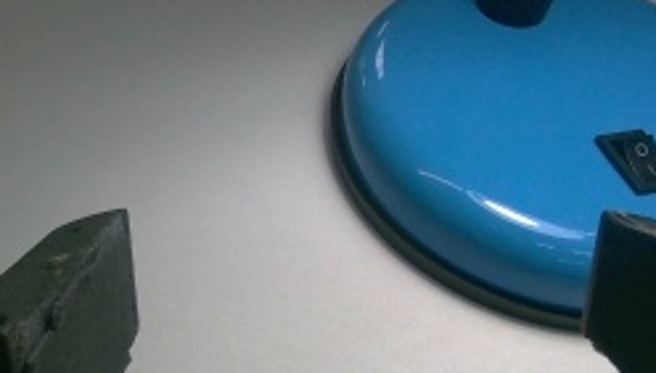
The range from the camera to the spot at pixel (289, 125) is 0.195 m.
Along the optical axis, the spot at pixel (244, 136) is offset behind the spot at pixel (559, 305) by 0.040 m.
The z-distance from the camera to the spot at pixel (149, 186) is 0.172 m.
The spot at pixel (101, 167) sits 0.175 m from the camera.
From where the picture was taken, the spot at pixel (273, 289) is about 0.153 m away.
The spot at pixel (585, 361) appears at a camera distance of 0.147 m.
